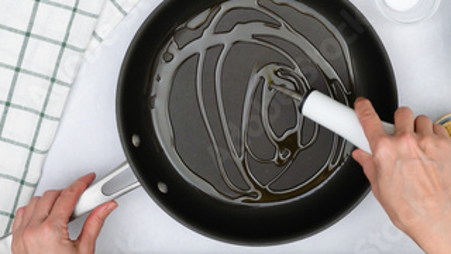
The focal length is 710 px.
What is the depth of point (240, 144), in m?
0.776
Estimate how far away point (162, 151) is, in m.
0.775
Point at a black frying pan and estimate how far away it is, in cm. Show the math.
Location: (165, 148)
Opposite edges: (75, 213), (354, 7)
Span in pixels = sqrt((354 - 75)^2 + (213 - 7)^2) = 347 px
Real span: about 37.8 cm
Depth = focal length * real span / span in pixels = 710 * 37.8 / 347 = 77.3 cm
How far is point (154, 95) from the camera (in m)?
0.772
